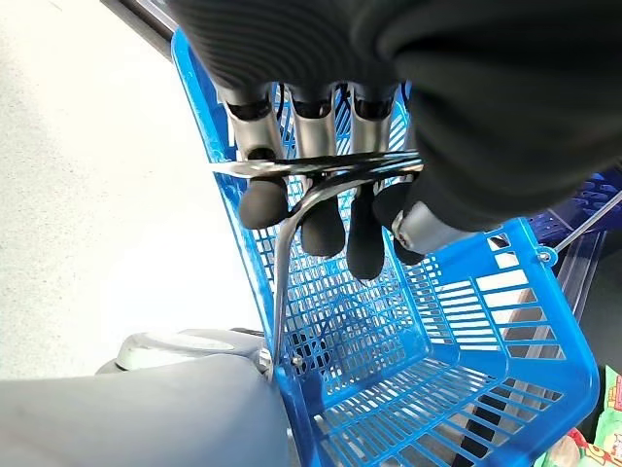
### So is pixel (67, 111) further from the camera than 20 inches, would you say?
Yes.

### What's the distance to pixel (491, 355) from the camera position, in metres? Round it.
0.40

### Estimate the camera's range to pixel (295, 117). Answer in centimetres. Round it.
12

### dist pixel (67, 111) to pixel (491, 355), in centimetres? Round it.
108

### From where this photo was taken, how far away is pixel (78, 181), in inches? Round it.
30

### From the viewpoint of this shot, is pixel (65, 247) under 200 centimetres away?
Yes.

